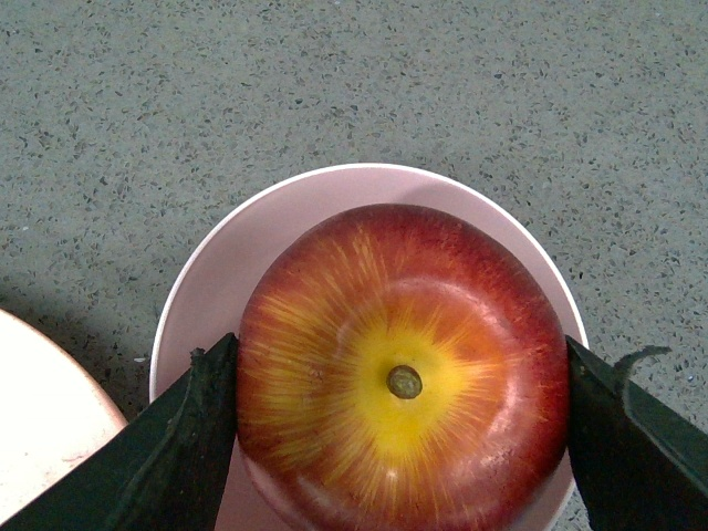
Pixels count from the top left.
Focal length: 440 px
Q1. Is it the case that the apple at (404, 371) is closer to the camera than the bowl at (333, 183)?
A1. yes

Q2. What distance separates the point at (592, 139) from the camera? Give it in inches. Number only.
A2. 7.8

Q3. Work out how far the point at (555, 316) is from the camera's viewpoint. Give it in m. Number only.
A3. 0.090

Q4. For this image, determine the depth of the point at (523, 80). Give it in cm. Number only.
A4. 20.5

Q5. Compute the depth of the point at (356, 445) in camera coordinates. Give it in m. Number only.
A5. 0.079

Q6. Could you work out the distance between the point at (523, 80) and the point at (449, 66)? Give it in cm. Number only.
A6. 3.5

